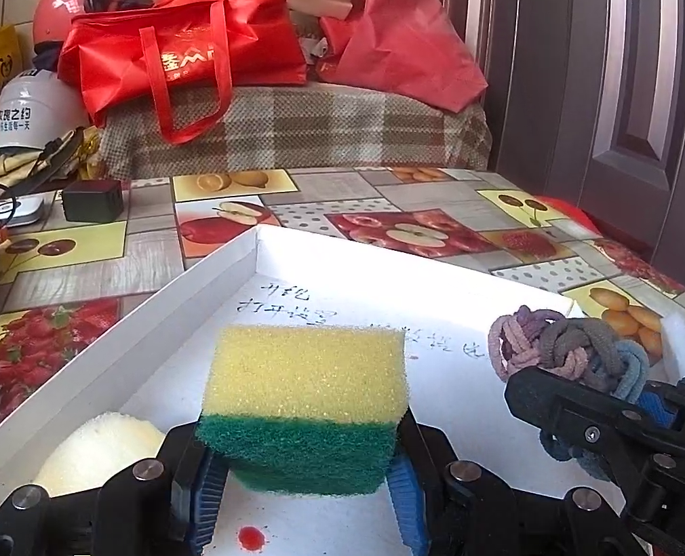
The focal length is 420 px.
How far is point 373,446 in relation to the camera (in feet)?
0.269

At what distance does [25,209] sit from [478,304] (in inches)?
18.76

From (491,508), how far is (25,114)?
84.1cm

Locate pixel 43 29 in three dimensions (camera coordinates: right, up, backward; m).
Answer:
(-0.539, 0.475, -0.523)

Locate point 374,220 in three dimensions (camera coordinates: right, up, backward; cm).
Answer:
(3.7, 6.5, -46.8)

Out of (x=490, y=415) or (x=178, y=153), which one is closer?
(x=490, y=415)

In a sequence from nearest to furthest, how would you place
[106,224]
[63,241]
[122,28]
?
[63,241] < [106,224] < [122,28]

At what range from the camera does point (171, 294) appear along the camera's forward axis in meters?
0.225

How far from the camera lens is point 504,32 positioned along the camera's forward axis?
739 mm

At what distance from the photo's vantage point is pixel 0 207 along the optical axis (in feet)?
1.214

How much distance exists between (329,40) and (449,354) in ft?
2.403

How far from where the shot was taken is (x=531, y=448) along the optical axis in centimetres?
19.6

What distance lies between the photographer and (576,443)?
0.109 m

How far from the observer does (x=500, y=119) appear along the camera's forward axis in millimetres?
806

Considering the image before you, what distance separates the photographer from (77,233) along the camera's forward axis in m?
0.374

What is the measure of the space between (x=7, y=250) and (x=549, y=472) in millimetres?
489

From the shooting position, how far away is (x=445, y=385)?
0.236 m

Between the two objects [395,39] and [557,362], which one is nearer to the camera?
[557,362]

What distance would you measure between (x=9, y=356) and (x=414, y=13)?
799 millimetres

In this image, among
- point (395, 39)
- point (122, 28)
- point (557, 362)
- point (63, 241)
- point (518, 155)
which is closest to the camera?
point (557, 362)

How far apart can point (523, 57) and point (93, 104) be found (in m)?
0.828

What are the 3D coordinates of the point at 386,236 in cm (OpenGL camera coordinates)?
(4.5, 4.2, -42.5)

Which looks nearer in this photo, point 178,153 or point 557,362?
point 557,362
